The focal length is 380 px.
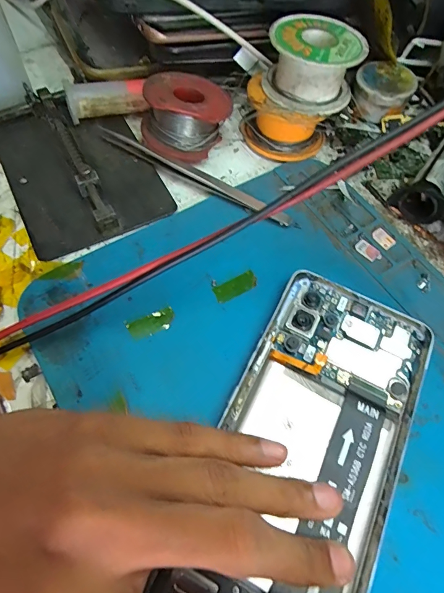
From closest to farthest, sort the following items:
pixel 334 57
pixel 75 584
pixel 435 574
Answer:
pixel 75 584, pixel 435 574, pixel 334 57

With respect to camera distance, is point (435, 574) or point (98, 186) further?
point (98, 186)

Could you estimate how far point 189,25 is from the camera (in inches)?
9.08

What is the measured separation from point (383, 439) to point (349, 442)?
0.59 inches

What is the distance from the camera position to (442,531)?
0.492 ft

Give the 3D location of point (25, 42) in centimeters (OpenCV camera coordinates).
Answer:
(-14.4, -18.6, 27.6)

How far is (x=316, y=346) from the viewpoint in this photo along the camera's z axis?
17.4 centimetres

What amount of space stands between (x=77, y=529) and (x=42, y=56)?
307 millimetres

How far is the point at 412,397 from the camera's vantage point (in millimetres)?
166

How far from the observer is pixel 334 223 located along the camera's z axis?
21.8cm

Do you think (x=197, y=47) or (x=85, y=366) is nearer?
(x=85, y=366)

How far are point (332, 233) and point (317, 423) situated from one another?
0.352 ft

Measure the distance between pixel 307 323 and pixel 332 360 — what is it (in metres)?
0.020

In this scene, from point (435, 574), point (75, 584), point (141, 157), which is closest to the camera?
point (75, 584)

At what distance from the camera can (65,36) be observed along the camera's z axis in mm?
238

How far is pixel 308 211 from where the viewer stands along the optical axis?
0.220 meters

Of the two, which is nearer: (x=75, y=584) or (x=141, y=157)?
(x=75, y=584)

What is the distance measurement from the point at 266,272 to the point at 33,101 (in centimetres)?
17.9

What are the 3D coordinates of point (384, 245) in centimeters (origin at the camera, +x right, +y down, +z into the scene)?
(9.2, -2.9, 21.2)

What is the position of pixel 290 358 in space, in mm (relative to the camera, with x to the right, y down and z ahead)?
(30, 28, 167)

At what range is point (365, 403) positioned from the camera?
16.2cm

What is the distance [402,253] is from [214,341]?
0.386 ft

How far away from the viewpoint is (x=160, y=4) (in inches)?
8.86
